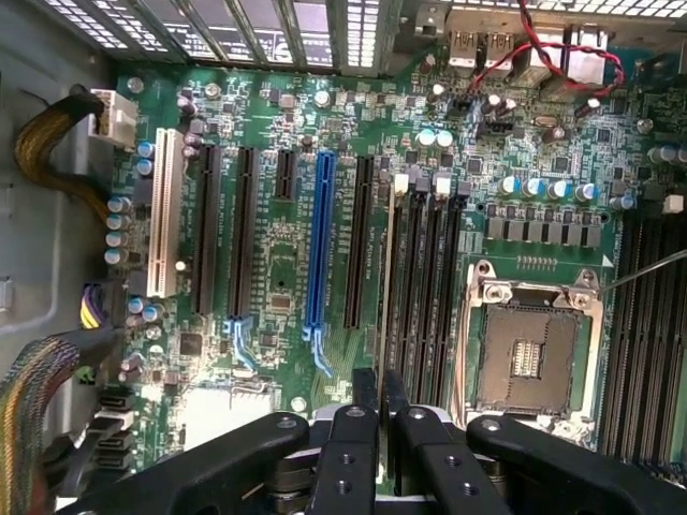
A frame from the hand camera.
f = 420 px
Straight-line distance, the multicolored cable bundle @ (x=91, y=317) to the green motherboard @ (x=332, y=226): 122 mm.
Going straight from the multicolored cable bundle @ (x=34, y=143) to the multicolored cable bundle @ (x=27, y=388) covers 90 mm.
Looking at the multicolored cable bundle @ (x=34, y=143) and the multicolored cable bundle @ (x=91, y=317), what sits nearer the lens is the multicolored cable bundle @ (x=34, y=143).
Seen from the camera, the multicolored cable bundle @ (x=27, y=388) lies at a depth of 149 mm.
